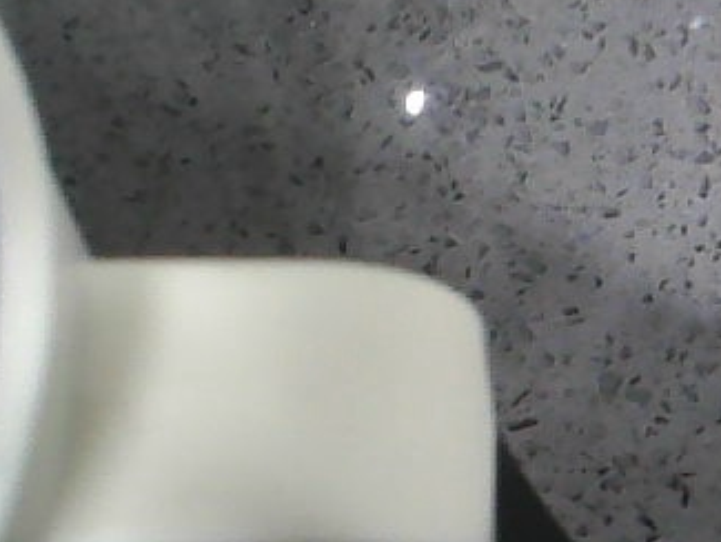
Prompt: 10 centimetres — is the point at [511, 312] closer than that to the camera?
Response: no

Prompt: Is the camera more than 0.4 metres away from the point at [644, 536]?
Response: no

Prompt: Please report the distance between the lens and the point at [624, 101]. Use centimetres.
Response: The depth is 18.4 centimetres.

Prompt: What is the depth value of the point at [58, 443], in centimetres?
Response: Its depth is about 8.6 centimetres.

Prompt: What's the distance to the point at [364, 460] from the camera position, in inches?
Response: I'd estimate 3.6 inches.

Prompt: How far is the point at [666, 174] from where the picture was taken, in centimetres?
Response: Roughly 17.9 centimetres.

